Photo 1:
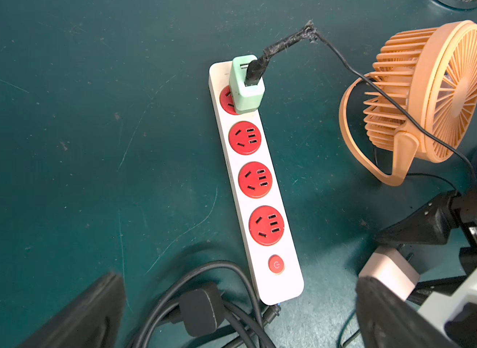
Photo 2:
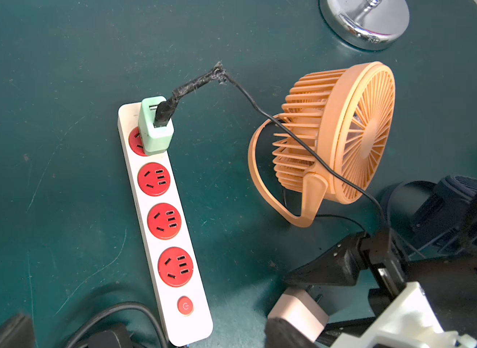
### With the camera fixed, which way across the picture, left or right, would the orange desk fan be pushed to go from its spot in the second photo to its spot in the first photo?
right

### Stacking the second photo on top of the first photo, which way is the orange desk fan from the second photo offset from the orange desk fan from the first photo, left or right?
left

